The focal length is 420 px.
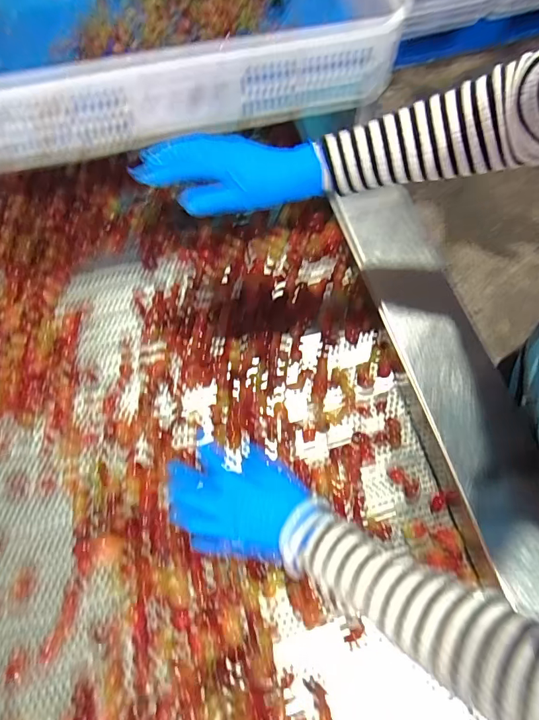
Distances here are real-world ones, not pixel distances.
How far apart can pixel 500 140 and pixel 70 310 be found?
0.616 metres

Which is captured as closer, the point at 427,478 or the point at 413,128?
the point at 413,128

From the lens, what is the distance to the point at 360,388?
60.3 centimetres

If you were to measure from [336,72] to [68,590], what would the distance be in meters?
0.733

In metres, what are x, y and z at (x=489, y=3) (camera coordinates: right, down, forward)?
(1.117, -1.807, 2.054)

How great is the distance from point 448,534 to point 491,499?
0.226 feet

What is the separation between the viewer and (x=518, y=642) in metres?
0.297

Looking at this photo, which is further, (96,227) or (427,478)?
(96,227)

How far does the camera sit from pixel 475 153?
40.9cm

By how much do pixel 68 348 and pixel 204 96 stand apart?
1.317 ft

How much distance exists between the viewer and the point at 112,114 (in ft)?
1.726

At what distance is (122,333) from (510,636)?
1.895 ft

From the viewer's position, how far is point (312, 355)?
632 millimetres

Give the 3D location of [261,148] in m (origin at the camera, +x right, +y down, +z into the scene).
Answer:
(-0.009, -0.243, 0.473)

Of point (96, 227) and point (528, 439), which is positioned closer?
point (528, 439)

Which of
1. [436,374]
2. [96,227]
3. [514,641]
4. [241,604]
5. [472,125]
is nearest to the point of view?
[514,641]

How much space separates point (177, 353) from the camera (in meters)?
0.634

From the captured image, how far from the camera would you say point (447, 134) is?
402 mm

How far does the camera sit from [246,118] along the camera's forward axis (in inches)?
22.66

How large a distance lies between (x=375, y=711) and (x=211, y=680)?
186 millimetres

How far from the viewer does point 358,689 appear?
19.34 inches

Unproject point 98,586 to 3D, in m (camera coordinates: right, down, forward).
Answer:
(-0.208, 0.274, 0.527)

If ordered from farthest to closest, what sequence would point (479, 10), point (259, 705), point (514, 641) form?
point (479, 10), point (259, 705), point (514, 641)
